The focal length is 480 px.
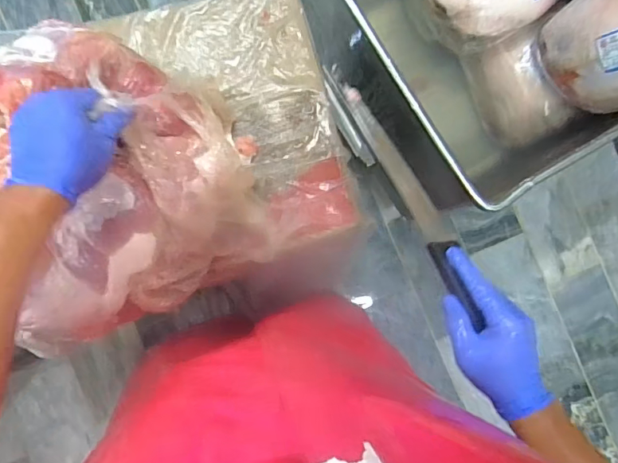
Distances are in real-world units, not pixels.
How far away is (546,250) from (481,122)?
1.758 ft

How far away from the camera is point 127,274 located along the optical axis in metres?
0.507

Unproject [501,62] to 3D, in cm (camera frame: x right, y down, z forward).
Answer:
(45.2, -39.9, 112.4)

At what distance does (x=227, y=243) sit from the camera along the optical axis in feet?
2.059

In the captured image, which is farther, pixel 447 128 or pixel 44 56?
pixel 447 128

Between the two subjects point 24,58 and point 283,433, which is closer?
point 283,433

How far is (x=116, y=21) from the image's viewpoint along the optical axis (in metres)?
0.664

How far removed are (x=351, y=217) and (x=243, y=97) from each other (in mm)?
232

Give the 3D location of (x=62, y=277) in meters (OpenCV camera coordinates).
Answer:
(-0.247, 0.046, 0.477)

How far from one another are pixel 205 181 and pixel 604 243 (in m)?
1.385

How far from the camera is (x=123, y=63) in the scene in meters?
0.530

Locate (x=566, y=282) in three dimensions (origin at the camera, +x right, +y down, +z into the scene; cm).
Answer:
(78.9, 15.5, 145.9)

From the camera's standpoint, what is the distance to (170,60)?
666mm

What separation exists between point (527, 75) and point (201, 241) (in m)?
0.891

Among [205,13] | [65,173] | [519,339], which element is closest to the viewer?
[65,173]

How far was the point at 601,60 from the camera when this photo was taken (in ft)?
3.015

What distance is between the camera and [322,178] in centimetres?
68.9

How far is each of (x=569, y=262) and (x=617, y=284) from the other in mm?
162

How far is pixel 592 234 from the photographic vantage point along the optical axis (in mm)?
1471

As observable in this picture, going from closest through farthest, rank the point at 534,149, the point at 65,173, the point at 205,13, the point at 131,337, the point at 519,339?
1. the point at 65,173
2. the point at 519,339
3. the point at 205,13
4. the point at 534,149
5. the point at 131,337

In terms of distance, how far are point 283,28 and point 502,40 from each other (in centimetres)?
63.7

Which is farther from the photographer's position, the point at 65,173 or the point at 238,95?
the point at 238,95

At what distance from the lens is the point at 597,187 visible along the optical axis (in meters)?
1.465
